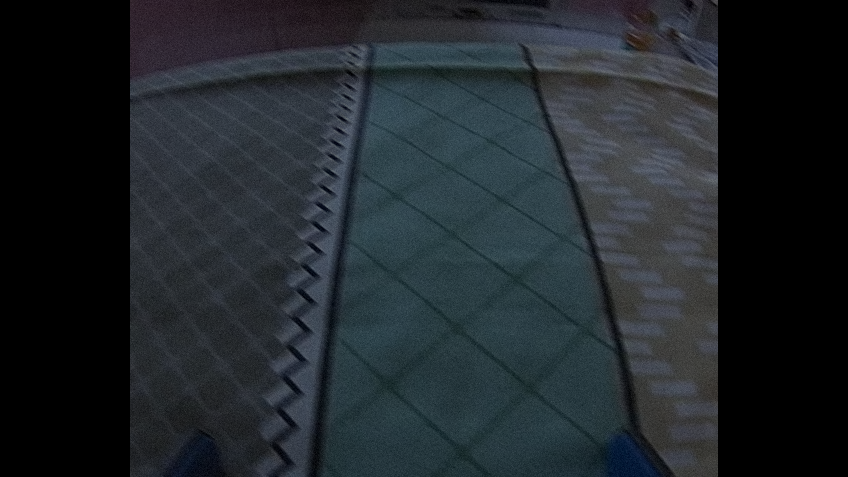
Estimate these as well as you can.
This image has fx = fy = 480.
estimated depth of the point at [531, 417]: 114 millimeters
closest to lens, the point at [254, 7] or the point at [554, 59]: the point at [554, 59]
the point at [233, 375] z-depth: 121 millimeters
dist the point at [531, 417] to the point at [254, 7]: 937 millimeters
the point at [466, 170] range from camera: 181 millimeters
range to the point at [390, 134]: 198 millimeters
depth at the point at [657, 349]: 127 millimeters
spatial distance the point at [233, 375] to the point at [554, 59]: 218 millimeters
